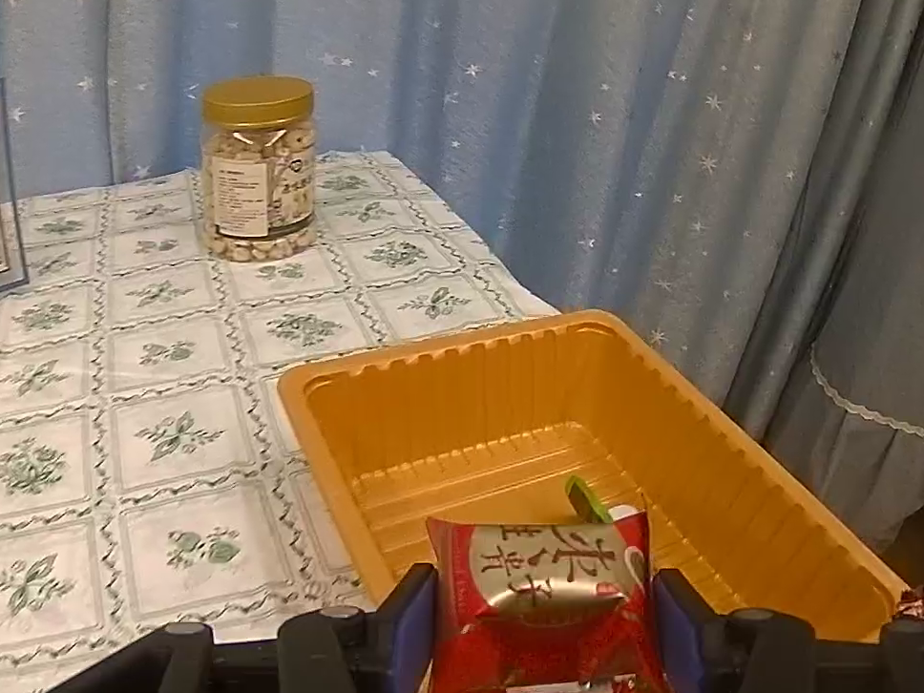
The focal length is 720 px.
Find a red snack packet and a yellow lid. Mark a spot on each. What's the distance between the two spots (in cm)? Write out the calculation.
Red snack packet: at (537, 604), depth ≈ 13.6 cm
Yellow lid: at (241, 100), depth ≈ 49.0 cm
Difference across the image ≈ 37.2 cm
Depth difference = 49.0 − 13.6 = 35.4 cm
Straight-line distance = √(difference across the image² + depth difference²) = √(37.2² + 35.4²) = 51.4 cm
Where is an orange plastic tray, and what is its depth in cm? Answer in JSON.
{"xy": [473, 423], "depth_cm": 42.2}
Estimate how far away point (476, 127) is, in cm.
94.8
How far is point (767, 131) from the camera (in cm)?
116.5
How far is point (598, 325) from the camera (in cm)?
44.0
